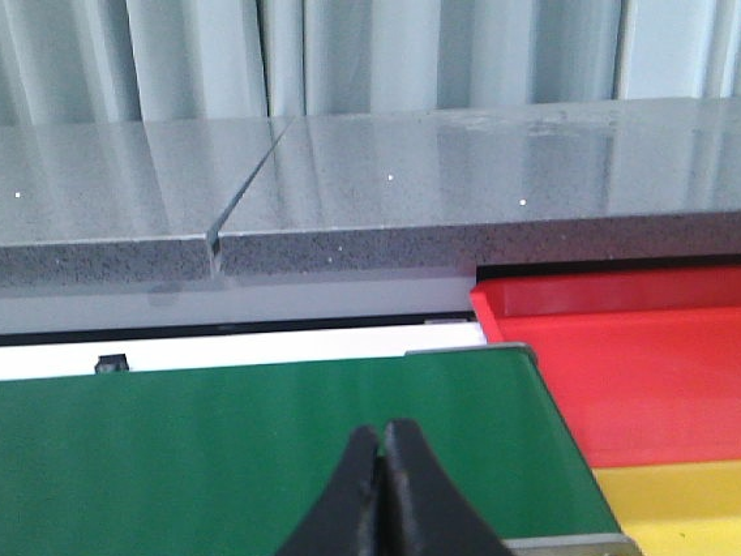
For this image, determine the depth of the red tray at pixel (669, 366). No need to be exact. Spell it out. Forty-eight centimetres
how should the end effector move to reach the yellow tray at pixel (712, 525), relative to itself
No need to be exact. Spell it out. Right by seventeen centimetres, down by fifteen centimetres, forward by seventeen centimetres
How should I move, left or right, to get my gripper in line with the red tray at pixel (669, 366)? Right
